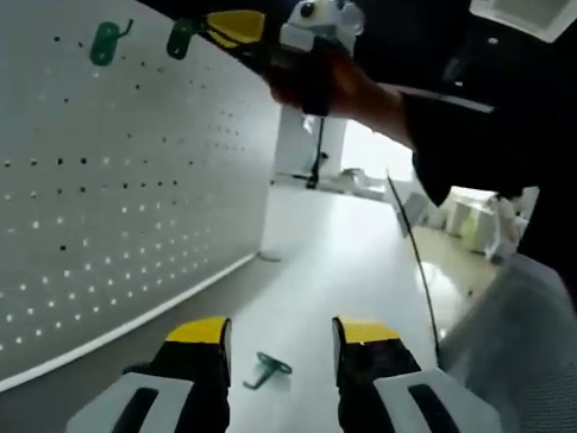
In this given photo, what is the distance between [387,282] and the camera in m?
0.511

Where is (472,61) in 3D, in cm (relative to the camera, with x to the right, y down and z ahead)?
(267.6, -212.8, 235.7)

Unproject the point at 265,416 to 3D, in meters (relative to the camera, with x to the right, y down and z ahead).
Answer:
(-0.018, 0.188, 0.180)

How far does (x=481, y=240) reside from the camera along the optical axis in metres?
3.350

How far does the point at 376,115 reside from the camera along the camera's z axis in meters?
0.267

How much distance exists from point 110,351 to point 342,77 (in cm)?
40.3

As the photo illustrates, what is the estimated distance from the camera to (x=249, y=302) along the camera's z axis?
0.378 metres

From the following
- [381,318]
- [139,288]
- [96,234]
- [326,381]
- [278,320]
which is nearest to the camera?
[96,234]

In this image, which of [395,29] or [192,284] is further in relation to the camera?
[395,29]

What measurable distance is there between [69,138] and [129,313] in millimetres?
211

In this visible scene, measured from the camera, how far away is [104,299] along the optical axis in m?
0.210

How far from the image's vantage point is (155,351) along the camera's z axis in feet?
0.750

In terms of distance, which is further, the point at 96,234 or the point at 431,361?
the point at 431,361

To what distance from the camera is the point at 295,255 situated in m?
0.614

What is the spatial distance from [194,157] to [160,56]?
141 millimetres

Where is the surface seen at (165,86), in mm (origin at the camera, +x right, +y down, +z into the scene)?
(-135, -142, 228)

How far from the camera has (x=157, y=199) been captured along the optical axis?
0.266 metres

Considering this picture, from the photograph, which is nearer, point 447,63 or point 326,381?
point 326,381

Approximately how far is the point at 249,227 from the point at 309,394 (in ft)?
1.166

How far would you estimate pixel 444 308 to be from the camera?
6.041 ft

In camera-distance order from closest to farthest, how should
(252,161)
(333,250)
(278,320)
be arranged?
(278,320), (252,161), (333,250)

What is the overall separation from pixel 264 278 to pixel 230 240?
0.318 feet

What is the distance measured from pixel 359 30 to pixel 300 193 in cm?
153.4
